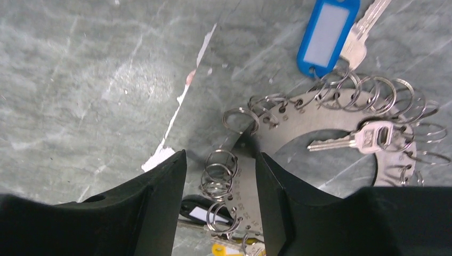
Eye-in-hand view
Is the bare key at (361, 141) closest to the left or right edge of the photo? right
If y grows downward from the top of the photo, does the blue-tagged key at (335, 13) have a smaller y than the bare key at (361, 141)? yes
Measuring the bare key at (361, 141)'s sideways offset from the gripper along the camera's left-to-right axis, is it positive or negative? positive
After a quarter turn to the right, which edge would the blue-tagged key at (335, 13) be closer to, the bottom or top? bottom
